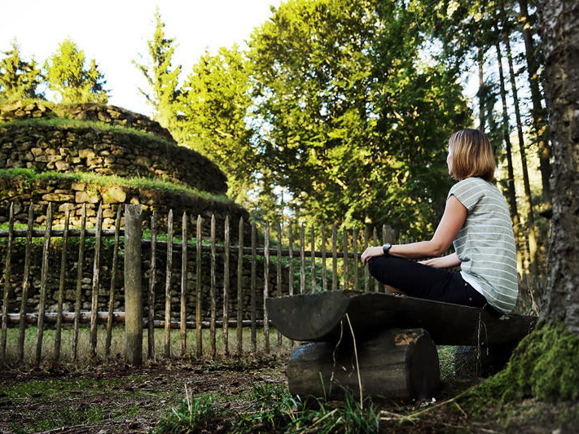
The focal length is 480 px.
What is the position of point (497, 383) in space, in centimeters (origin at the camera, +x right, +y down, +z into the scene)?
(79, 63, 178)

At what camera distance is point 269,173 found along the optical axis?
2033 cm

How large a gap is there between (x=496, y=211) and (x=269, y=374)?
337 centimetres

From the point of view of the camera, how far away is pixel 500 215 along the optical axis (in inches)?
94.6

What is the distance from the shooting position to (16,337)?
805 cm

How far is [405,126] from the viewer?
1497 cm

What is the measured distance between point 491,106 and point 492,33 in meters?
1.48

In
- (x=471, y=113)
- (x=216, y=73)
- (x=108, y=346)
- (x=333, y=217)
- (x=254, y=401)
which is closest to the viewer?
(x=254, y=401)

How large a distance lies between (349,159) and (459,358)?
12248 millimetres

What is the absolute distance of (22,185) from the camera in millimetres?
11481

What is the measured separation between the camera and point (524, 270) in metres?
12.4

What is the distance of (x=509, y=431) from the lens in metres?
1.46

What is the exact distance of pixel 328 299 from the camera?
1809 millimetres

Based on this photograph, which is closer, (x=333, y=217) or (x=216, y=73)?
(x=333, y=217)

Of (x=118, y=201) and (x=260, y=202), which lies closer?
(x=118, y=201)

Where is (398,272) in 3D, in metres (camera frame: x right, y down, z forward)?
(0.56, 0.28, 2.41)

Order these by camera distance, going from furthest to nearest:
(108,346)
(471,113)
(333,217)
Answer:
(333,217), (471,113), (108,346)

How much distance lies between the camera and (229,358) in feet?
19.5

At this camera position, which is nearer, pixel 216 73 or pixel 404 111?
pixel 404 111

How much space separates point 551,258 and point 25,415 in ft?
11.4

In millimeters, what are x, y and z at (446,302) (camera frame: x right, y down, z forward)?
(781, 425, 2351)

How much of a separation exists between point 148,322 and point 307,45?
14727mm

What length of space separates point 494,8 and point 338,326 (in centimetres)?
885
